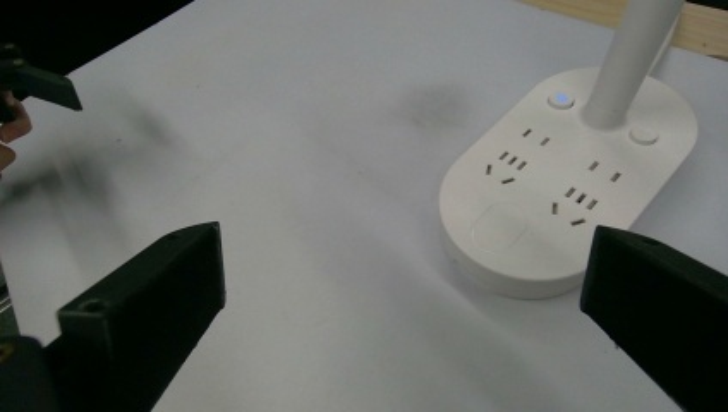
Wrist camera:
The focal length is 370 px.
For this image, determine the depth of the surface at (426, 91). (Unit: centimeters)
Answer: 31.8
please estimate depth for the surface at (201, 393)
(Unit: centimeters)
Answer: 22.0
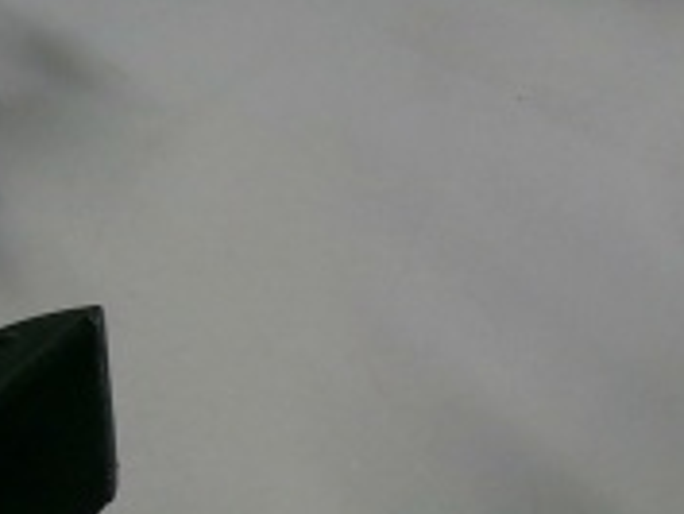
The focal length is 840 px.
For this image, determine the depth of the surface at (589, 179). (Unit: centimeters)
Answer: 25.6
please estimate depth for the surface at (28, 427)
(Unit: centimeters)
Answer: 7.9
